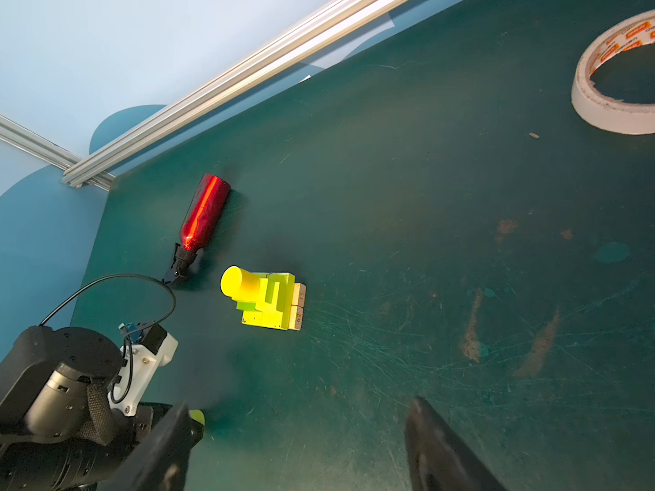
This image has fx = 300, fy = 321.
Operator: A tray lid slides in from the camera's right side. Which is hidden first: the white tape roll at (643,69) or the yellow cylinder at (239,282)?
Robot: the white tape roll
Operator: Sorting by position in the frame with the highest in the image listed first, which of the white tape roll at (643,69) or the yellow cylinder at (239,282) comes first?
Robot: the white tape roll
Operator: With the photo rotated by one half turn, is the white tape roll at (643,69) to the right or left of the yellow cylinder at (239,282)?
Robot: left
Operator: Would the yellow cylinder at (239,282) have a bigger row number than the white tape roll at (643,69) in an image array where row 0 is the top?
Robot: yes
